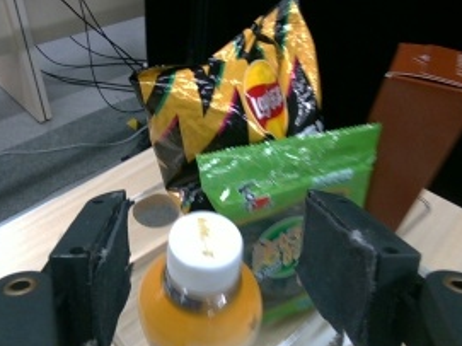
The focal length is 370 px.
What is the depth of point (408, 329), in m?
0.069
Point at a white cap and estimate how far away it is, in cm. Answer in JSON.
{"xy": [205, 253], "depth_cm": 14.3}
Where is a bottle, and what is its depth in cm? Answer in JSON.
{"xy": [200, 295], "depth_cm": 14.9}
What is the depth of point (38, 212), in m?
0.384
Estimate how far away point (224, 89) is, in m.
0.230
